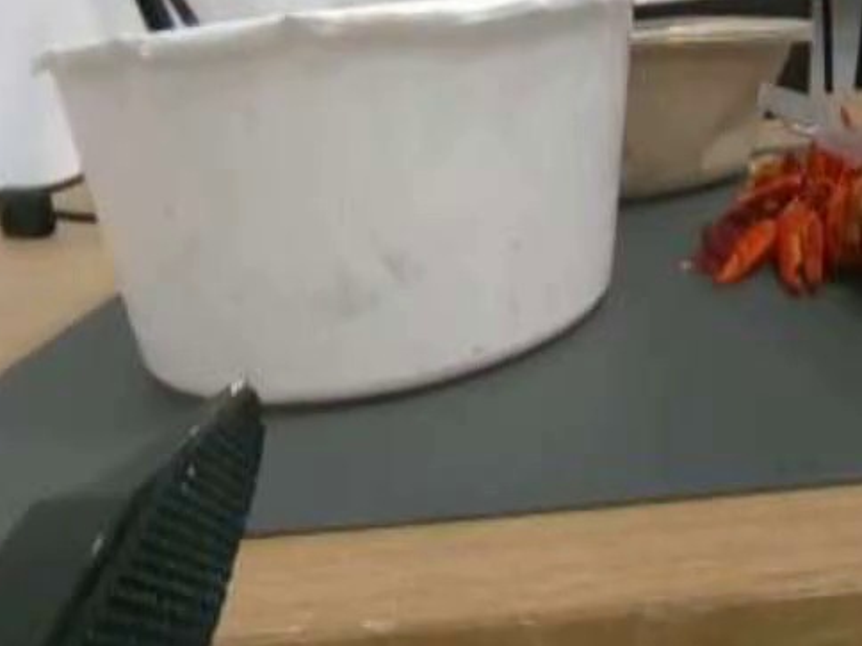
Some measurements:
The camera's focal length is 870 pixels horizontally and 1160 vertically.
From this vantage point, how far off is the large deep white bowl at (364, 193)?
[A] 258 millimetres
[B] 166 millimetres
A
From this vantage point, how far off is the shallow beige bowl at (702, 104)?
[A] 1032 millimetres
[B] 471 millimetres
B
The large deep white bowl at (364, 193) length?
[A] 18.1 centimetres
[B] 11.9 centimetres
A
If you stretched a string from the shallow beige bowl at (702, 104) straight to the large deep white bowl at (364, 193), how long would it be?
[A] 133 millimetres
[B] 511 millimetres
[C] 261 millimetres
C
